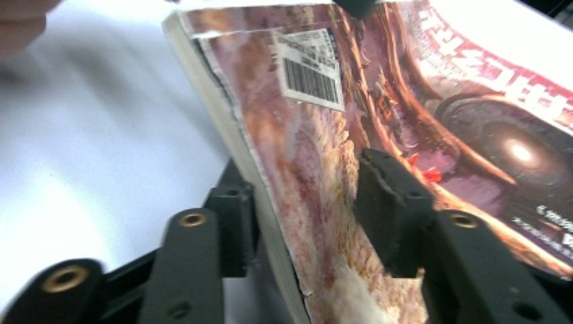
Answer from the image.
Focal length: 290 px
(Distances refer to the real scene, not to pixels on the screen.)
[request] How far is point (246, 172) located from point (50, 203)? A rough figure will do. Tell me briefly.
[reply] I'd say 0.08 meters.
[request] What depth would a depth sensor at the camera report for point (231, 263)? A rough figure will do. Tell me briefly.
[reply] Somewhere near 0.08 meters.
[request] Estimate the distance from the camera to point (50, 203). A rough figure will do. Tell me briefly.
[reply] The camera is 0.10 meters from point (50, 203).
